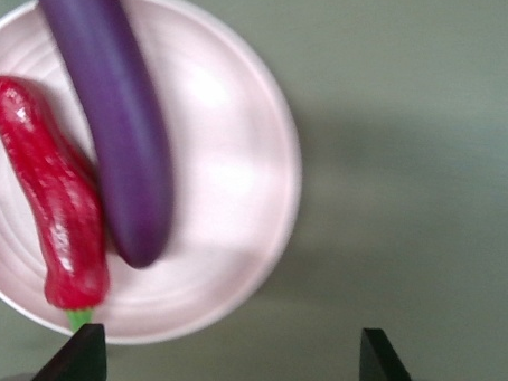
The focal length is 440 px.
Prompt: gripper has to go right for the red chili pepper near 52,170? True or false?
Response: False.

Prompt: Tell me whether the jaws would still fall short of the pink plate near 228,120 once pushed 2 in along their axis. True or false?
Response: True.

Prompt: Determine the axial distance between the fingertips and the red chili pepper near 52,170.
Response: Roughly 7.0 cm ahead of the tips.

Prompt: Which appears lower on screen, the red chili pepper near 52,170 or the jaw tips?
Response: In the 2D image, the jaw tips appear lower than the red chili pepper near 52,170.

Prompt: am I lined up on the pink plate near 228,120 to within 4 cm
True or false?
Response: False.

